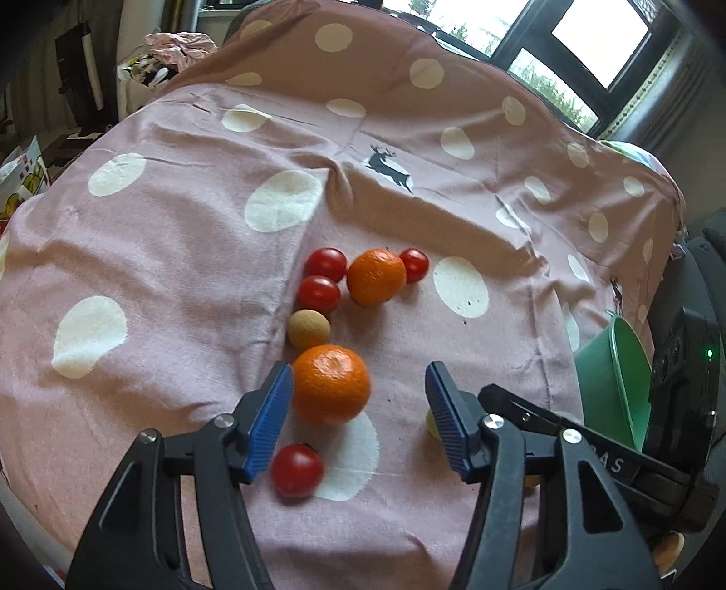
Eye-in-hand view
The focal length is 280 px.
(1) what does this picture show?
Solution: it shows a two-fingered gripper over a spotted cloth with several small round fruits on it.
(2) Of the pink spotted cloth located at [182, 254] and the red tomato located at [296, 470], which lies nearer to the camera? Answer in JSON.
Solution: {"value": "red tomato"}
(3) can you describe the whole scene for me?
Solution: a black gripper with blue pads is reaching over a table or similar surface covered with a pink cloth that has pale spots and a dark deer print. some orange and red round fruits and a small tan one are lying on the cloth, with a green container off to the right. there's a window in the background letting in daylight.
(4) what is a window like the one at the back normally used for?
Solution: letting in light and air
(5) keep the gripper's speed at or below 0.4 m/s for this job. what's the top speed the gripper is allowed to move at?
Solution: the gripper can move at up to 0.4 m/s.
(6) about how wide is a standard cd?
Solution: a standard cd is about 12 cm across.
